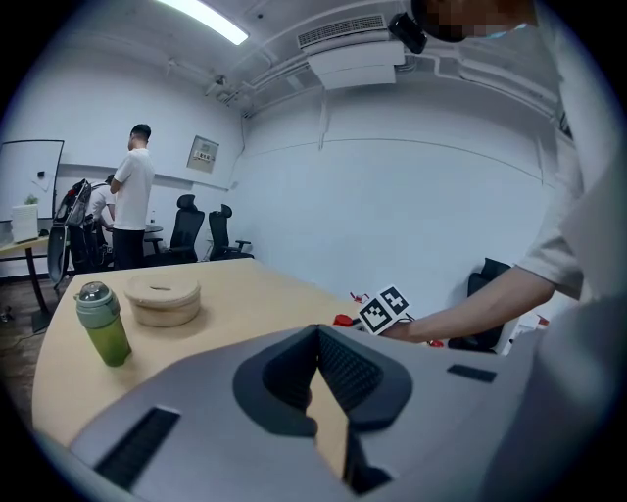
**Question:** The point at (370, 165) and the point at (270, 262): how much farther off is the second one?
**Answer:** The difference in camera distance, the point at (270, 262) minus the point at (370, 165), is 72cm.

**Question:** Distance of the point at (325, 243) relative to the point at (370, 165)?
**Answer:** The distance from the point at (370, 165) to the point at (325, 243) is 96cm.

**Question:** At what distance from the camera does the point at (234, 198) appear?
**Answer:** By my estimate, the point at (234, 198) is 239cm from the camera.

